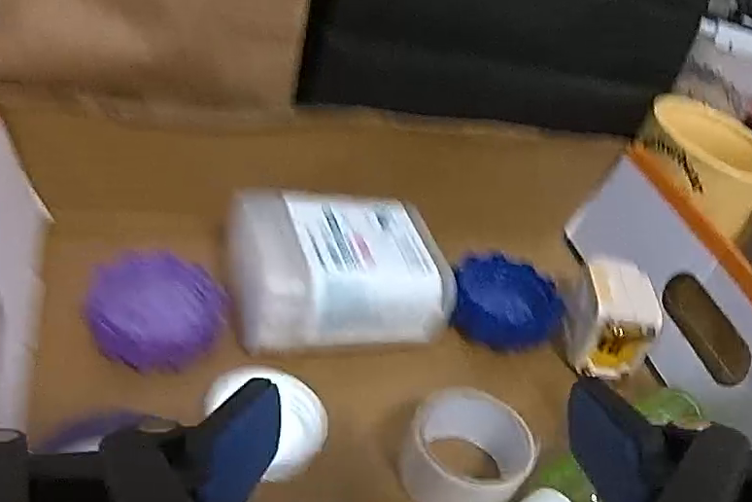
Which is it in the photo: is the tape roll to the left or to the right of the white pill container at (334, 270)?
right

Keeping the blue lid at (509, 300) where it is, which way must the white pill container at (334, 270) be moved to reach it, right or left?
right

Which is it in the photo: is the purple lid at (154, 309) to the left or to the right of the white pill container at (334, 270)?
left

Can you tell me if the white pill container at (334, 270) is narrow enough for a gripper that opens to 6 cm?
no

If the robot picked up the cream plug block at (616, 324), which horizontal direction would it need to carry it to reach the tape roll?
left

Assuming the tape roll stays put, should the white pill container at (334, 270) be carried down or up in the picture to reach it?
down

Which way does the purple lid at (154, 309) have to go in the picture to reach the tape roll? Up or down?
down

